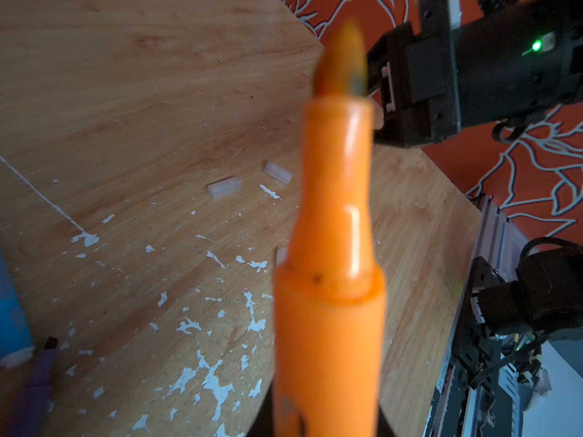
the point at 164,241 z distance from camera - 9.6 in
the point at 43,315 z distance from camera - 7.6 in
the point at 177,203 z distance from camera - 10.4 in
